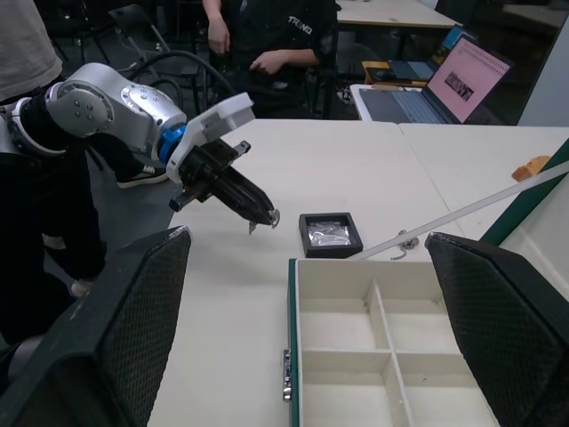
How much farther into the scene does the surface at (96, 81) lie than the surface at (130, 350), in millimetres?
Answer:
approx. 262 millimetres
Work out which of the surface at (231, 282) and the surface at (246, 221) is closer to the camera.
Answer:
the surface at (231, 282)
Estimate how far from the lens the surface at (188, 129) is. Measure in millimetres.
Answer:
approx. 320 millimetres
